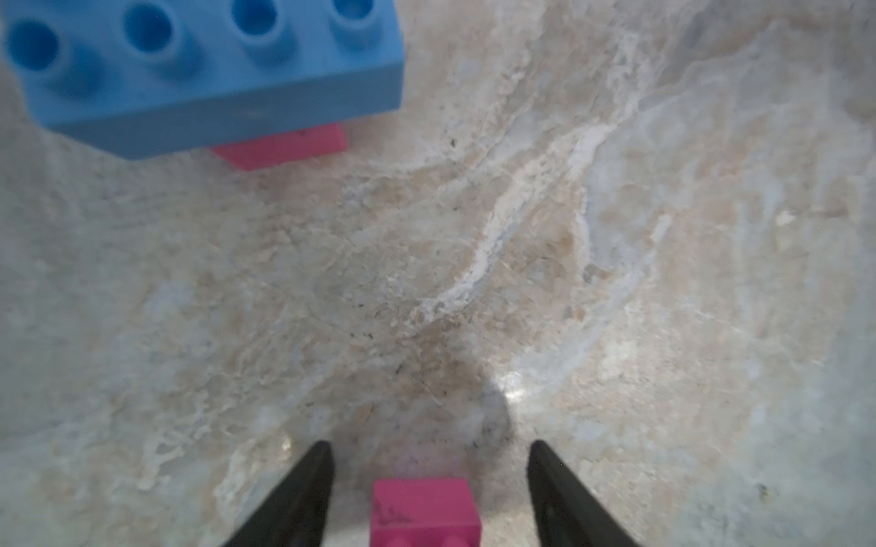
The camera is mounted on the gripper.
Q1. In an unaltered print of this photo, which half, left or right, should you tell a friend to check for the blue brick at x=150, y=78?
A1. Left

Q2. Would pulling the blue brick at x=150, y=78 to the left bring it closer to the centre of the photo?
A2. No

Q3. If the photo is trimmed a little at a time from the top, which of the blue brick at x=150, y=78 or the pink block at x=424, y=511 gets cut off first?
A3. The blue brick

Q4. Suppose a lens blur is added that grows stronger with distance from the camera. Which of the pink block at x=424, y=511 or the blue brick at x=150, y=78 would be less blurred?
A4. The blue brick

